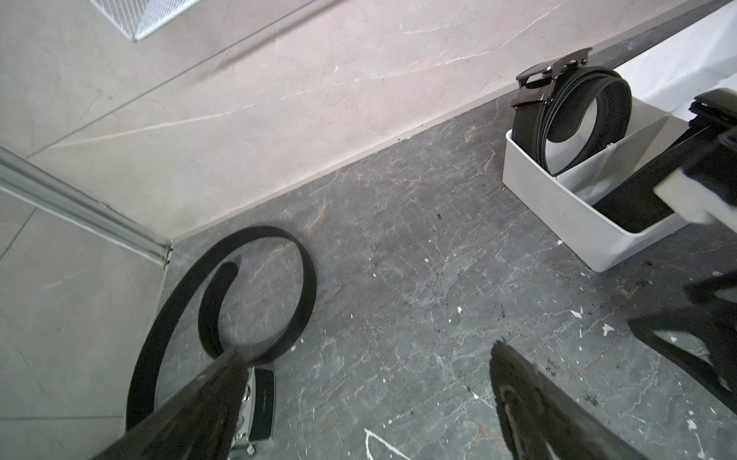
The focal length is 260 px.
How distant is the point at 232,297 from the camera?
1.366ft

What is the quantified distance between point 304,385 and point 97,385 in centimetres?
35.6

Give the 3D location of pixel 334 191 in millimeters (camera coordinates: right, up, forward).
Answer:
(-59, 53, 467)

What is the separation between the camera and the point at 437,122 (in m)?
0.475

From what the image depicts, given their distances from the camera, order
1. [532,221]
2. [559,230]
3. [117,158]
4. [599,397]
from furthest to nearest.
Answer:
[117,158] > [532,221] > [559,230] > [599,397]

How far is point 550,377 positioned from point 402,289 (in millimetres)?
167

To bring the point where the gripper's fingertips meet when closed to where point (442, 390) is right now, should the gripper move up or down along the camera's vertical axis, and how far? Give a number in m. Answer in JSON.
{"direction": "down", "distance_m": 0.111}

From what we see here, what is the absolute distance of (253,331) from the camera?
0.373 metres

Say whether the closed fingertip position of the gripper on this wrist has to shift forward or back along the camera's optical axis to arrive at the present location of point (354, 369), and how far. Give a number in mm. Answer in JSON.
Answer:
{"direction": "forward", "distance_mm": 208}

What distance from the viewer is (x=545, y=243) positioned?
307 mm

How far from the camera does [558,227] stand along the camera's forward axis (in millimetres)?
292

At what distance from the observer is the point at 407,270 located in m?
0.345

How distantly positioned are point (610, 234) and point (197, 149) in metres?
0.557

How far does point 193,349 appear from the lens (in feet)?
1.283

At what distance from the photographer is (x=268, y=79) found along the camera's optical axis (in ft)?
1.252

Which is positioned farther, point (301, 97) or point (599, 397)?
point (301, 97)

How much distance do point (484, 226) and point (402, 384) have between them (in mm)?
207

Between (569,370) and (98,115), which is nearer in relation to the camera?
(569,370)

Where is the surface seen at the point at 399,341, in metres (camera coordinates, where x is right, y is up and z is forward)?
(0.038, -0.131, 0.302)

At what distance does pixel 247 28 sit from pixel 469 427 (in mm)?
497

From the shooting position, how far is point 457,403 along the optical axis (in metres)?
0.255

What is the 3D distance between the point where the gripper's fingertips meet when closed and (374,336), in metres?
0.234

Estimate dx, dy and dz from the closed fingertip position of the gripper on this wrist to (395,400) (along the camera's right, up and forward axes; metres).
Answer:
(0.030, -0.127, 0.178)

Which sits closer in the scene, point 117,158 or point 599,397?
point 599,397

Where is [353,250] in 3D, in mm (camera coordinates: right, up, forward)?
(-21, -40, 388)

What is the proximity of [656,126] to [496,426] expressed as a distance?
0.325 metres

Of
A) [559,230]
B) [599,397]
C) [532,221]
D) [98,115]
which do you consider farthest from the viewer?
[98,115]
